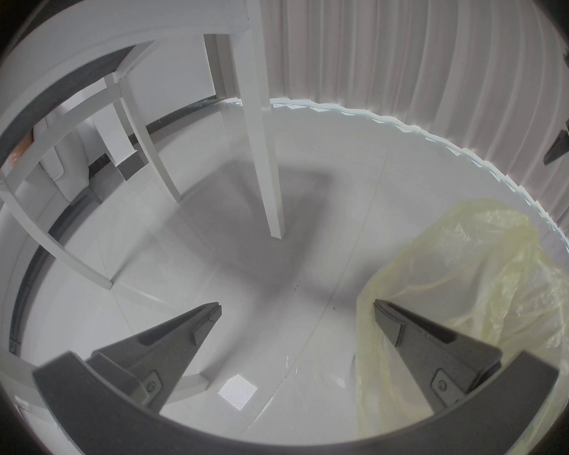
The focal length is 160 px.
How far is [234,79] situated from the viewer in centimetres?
120.7

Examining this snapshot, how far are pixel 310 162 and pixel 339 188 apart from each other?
0.165 m

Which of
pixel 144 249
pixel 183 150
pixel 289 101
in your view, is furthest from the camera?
pixel 289 101

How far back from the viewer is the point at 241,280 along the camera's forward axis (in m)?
0.318

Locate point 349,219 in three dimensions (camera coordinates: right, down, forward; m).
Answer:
(0.160, -0.019, 0.390)

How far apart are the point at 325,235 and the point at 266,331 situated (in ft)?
0.763

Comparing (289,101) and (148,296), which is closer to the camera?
(148,296)

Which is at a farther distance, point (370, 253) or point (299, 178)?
point (299, 178)

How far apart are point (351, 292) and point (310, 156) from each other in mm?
489

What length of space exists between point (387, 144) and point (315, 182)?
504 millimetres

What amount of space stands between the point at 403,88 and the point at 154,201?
1.435m

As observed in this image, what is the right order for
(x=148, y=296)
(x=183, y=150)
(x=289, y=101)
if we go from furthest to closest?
1. (x=289, y=101)
2. (x=183, y=150)
3. (x=148, y=296)

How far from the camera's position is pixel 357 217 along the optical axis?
39.2 cm

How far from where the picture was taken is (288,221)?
40.1cm

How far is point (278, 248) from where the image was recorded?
0.357 m

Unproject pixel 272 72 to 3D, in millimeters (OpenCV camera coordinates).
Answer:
(-112, -1242, 1012)

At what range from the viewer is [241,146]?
0.685 meters

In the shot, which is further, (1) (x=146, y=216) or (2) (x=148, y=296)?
(1) (x=146, y=216)

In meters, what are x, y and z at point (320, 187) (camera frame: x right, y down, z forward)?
(0.105, -0.118, 0.472)

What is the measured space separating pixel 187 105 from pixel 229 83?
47.3cm

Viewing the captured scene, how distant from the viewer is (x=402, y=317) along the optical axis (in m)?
0.060

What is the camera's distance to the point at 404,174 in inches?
19.69

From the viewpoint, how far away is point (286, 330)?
0.256 m
